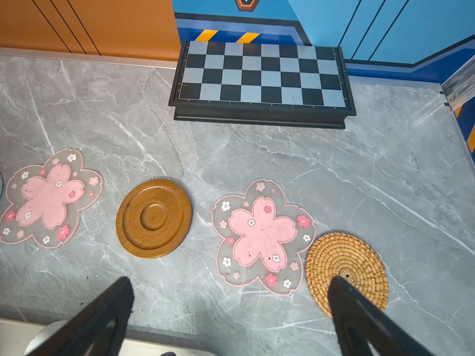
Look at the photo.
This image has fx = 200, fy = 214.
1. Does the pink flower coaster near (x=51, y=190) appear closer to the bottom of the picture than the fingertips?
No.
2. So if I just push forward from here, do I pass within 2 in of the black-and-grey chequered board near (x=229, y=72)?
No.
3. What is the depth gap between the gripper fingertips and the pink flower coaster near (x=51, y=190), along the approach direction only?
8.5 in ahead.
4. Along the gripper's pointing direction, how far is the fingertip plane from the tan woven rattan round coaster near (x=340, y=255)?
Looks like 5.4 in.
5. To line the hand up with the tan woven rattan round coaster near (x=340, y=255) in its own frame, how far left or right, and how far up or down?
Move the gripper 6.2 in to the right and 5.3 in down.
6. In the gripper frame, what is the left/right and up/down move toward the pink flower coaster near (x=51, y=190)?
The sideways and vertical offset from the gripper's axis to the pink flower coaster near (x=51, y=190) is 11.1 in to the left and 3.2 in down.
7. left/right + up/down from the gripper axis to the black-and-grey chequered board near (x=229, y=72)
The in-plane displacement from the gripper axis to the black-and-grey chequered board near (x=229, y=72) amounts to 0.2 in to the right and 3.0 in up.
